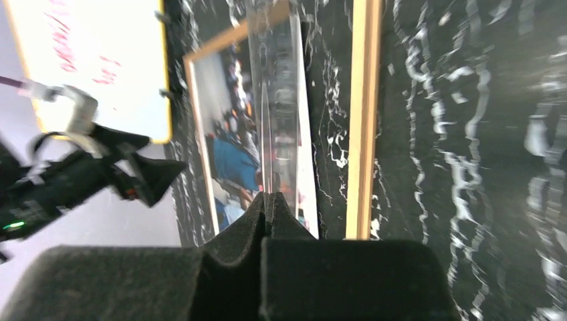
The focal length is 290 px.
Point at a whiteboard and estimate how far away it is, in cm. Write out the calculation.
Position in the image: (91, 43)
Edge pixels: (24, 71), (166, 71)
Apparent span = 166 - 24 = 142 px
Physical span ≈ 27.3 cm
Distance from the camera = focal length × physical span / apparent span = 290 × 27.3 / 142 = 55.8 cm
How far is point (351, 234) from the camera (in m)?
0.345
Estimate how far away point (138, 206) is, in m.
0.764
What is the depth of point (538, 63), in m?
0.208
